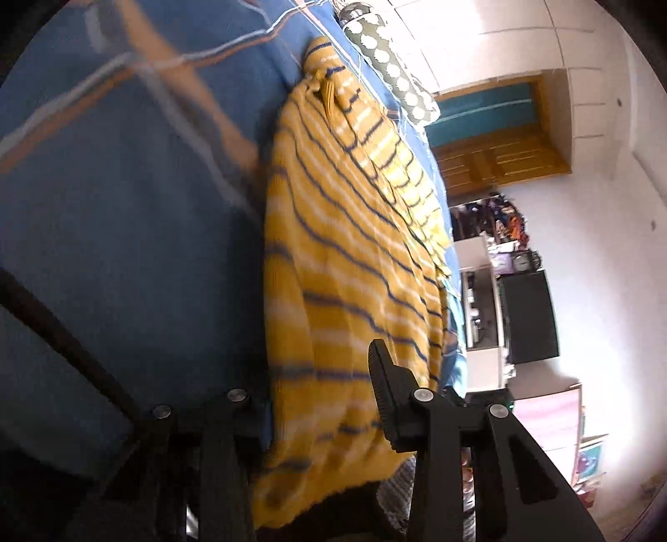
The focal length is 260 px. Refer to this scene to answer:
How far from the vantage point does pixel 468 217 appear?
227.2 centimetres

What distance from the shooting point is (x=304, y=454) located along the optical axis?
93mm

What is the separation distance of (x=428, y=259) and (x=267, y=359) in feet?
1.01

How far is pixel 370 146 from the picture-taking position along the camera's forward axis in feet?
0.84

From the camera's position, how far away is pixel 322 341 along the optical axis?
13.0cm

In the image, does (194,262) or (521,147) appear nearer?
(194,262)

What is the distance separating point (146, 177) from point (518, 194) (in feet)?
10.09

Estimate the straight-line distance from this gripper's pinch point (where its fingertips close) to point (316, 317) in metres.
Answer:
0.02

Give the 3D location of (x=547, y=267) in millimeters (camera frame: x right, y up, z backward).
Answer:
(2001, 122, -1768)

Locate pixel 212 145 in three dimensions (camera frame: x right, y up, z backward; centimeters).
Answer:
(-5.5, 6.1, -9.7)

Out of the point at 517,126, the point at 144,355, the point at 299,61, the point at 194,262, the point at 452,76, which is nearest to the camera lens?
the point at 144,355

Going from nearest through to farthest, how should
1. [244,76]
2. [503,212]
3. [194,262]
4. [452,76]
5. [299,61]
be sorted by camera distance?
[194,262]
[244,76]
[299,61]
[452,76]
[503,212]

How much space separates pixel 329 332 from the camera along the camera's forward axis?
0.14 m

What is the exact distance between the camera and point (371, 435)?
0.496ft

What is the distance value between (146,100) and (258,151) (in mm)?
70

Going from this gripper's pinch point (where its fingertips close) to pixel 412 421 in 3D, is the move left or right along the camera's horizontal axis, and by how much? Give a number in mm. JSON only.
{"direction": "right", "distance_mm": 25}

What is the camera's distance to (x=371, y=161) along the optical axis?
26.1cm

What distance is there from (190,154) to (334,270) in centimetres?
10.3

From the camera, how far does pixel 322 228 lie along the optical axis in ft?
0.51

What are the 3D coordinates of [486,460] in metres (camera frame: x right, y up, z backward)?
(0.046, -0.054, -0.052)

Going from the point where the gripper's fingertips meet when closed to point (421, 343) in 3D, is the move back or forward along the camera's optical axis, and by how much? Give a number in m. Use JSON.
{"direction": "forward", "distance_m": 0.129}

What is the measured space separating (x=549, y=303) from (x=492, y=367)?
84.6 centimetres

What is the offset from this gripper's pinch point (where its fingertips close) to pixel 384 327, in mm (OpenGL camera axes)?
(44, -4, -74)

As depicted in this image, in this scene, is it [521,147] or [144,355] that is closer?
[144,355]

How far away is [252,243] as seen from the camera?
0.11 m

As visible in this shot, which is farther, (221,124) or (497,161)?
(497,161)

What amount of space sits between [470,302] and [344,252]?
188.0 centimetres
